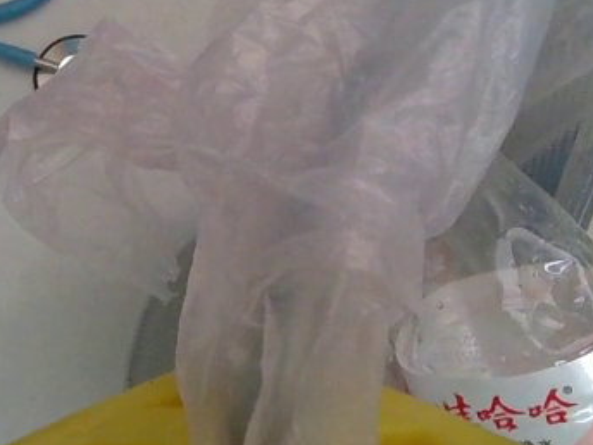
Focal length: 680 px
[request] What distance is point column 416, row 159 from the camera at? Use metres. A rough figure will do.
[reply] 0.09 metres
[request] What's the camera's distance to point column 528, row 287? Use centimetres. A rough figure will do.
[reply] 18 centimetres
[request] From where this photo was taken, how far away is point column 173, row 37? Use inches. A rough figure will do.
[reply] 14 inches
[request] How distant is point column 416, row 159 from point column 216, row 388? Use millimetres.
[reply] 39 millimetres
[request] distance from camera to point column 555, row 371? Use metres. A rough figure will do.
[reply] 0.18 metres
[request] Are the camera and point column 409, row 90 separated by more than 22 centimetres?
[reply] no
